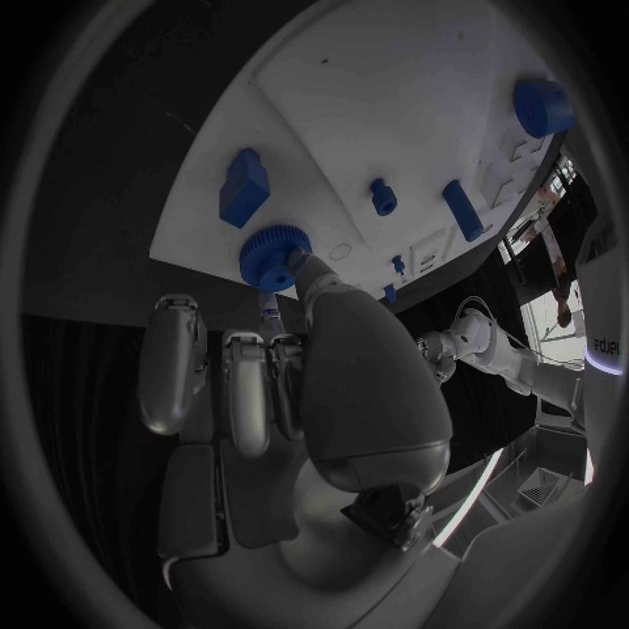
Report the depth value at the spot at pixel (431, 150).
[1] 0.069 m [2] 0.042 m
[1]
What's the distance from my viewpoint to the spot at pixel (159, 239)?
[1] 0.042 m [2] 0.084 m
[2]
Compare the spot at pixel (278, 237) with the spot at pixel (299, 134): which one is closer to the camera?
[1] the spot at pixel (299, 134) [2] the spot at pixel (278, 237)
[1]
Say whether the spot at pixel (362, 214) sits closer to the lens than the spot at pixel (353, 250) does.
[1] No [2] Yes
[2]
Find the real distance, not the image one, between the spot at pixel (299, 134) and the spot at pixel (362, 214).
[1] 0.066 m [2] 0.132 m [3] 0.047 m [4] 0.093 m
[1]
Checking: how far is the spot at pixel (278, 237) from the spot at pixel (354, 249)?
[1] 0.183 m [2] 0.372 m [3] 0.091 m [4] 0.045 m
[3]
